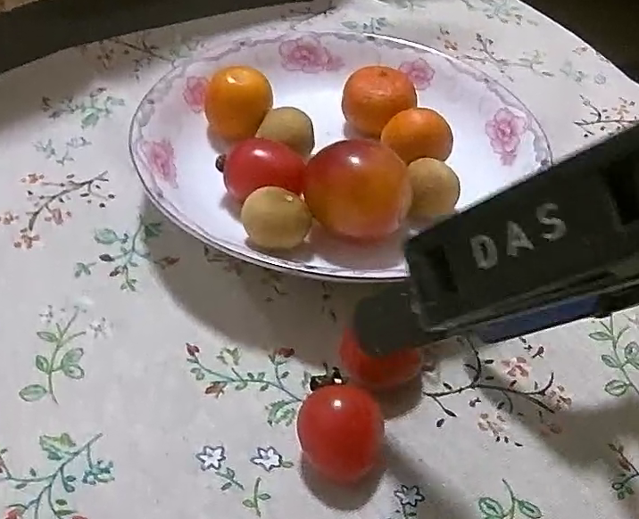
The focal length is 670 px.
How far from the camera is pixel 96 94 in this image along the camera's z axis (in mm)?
347

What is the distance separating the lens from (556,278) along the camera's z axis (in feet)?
0.339

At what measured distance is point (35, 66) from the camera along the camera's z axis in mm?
359

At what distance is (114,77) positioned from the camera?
1.190 feet

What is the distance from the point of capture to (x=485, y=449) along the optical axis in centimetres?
21.7

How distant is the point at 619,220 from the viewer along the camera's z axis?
94 millimetres

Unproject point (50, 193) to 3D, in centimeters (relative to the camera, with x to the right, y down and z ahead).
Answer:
(-12.2, -3.4, 29.1)

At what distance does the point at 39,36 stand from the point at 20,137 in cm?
7.4

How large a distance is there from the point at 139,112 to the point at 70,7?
0.129 metres

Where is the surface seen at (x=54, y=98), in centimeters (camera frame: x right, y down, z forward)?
(-14.5, -9.6, 34.9)

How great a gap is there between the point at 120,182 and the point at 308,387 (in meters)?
0.140

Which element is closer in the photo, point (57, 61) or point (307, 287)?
point (307, 287)

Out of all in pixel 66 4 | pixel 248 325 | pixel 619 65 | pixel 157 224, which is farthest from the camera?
pixel 619 65

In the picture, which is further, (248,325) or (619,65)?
(619,65)

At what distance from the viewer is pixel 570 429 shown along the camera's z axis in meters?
0.225

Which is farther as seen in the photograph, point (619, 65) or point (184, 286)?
point (619, 65)

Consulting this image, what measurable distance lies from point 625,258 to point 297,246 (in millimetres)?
178

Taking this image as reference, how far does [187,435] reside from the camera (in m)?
0.212

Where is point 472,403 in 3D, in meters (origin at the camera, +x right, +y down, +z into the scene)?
(0.055, 0.050, 0.230)

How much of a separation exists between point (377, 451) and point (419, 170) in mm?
126

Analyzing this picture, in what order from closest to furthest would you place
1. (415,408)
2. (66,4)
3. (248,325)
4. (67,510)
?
(67,510), (415,408), (248,325), (66,4)

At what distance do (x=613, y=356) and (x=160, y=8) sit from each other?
31.7 cm

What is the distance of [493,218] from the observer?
11.2 cm
